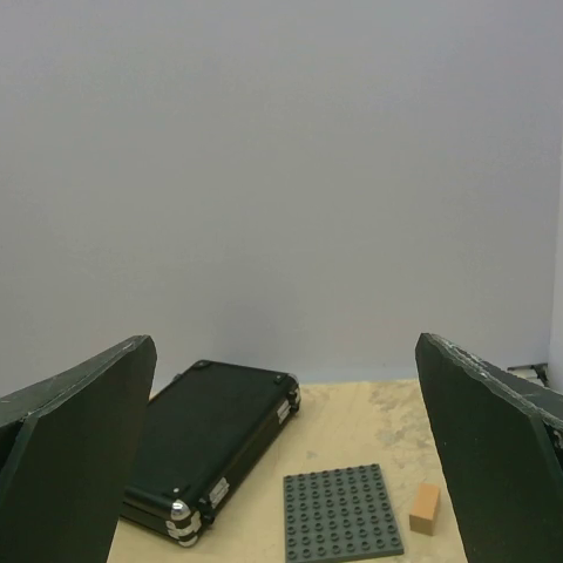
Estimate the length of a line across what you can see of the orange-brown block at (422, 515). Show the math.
True size ≈ 5.5 cm
Opposite edges: (420, 533), (428, 483)
Apparent size = √((428 - 420)² + (533 - 483)²) = 51 px
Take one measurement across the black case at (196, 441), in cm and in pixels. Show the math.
True size ≈ 29.0 cm
Opposite edges: (135, 522), (253, 368)
Apparent size = √((253 - 135)² + (522 - 368)²) = 194 px
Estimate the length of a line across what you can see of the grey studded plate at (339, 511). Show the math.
True size ≈ 12.7 cm
Opposite edges: (284, 522), (392, 508)
Apparent size = √((392 - 284)² + (522 - 508)²) = 109 px
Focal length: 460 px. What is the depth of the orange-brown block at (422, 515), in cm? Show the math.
Depth = focal length × true size / apparent size = 460 × 5.5 / 51 = 49.6 cm
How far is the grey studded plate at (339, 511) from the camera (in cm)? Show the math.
Depth = focal length × true size / apparent size = 460 × 12.7 / 109 = 53.6 cm
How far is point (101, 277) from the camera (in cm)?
83.0
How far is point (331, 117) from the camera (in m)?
0.673
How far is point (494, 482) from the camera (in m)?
0.093
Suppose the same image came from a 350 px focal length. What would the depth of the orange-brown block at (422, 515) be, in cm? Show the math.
Depth = focal length × true size / apparent size = 350 × 5.5 / 51 = 37.7 cm
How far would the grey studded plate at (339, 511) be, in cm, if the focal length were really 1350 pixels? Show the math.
Depth = focal length × true size / apparent size = 1350 × 12.7 / 109 = 157.3 cm
